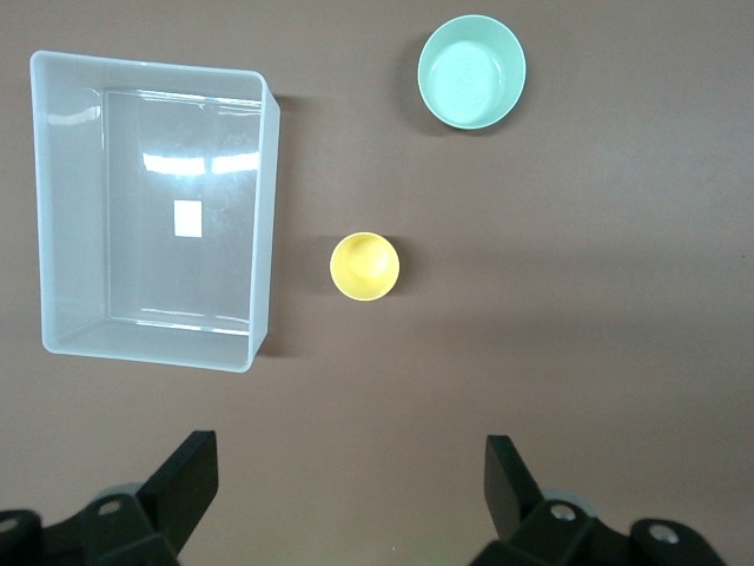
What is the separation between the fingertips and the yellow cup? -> 42.8 centimeters
